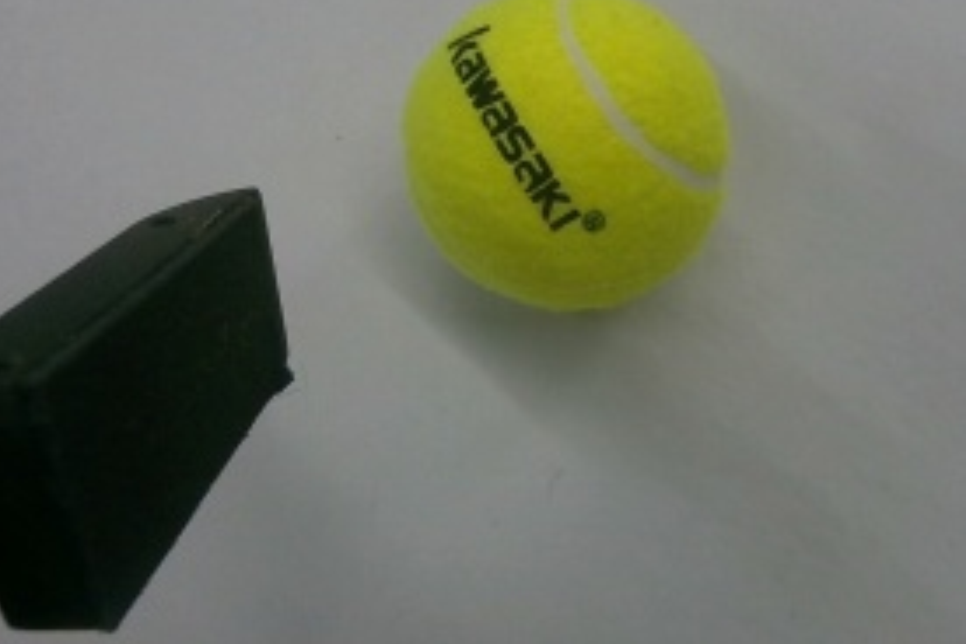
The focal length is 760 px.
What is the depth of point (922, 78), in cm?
20.2
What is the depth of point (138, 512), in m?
0.066
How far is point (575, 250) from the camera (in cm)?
13.4
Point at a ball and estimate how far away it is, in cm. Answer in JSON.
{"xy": [565, 141], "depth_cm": 12.6}
